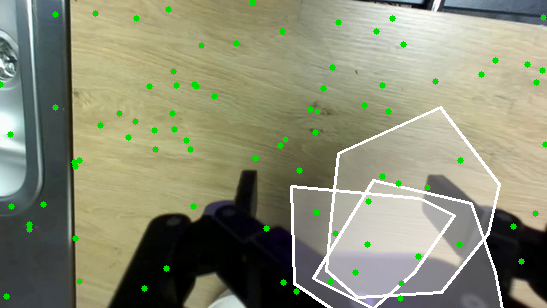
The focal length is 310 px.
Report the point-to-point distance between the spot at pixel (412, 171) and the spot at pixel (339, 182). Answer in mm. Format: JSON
{"answer_mm": 80}

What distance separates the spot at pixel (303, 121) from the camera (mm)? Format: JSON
{"answer_mm": 359}

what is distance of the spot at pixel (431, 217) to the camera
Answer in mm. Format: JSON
{"answer_mm": 152}

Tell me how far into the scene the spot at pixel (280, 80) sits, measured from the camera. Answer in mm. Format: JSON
{"answer_mm": 353}

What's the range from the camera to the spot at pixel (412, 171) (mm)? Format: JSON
{"answer_mm": 347}

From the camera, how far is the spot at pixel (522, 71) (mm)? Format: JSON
{"answer_mm": 298}

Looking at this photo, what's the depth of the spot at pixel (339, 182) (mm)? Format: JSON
{"answer_mm": 368}

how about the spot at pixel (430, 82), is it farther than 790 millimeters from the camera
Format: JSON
{"answer": false}

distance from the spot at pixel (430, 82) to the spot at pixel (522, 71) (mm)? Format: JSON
{"answer_mm": 80}

